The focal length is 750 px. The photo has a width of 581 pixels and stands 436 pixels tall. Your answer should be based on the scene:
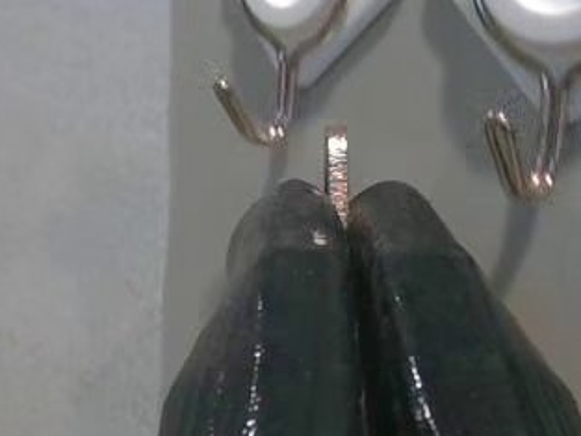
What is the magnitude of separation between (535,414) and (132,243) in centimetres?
19.5

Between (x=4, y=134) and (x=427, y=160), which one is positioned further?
(x=4, y=134)

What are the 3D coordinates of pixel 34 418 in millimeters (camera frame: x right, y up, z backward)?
(-105, -82, -312)

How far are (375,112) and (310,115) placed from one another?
0.019 meters

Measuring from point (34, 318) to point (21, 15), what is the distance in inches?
4.66

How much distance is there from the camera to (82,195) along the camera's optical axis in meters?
0.263

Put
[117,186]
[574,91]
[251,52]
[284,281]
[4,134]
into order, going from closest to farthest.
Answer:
[284,281], [574,91], [251,52], [117,186], [4,134]

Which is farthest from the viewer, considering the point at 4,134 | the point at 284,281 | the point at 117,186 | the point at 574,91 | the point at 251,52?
the point at 4,134

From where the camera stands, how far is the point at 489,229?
0.144m

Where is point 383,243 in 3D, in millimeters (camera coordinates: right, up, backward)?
(9, -3, -77)

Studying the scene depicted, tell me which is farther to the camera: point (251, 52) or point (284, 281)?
point (251, 52)

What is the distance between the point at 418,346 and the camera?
0.066 metres

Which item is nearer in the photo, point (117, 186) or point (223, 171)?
point (223, 171)

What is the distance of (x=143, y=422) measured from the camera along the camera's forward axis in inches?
9.88

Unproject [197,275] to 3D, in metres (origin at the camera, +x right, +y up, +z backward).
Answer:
(-0.027, -0.017, -0.220)

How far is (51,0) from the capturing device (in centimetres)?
25.1

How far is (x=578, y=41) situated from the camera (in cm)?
11.6

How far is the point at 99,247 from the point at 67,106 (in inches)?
1.95

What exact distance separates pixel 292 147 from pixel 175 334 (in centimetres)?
8.1

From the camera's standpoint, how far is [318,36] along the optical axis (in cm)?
15.8

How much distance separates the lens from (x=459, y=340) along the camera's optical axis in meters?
0.066

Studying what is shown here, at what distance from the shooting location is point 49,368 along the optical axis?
0.297 m

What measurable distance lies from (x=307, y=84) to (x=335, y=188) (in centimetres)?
6.8
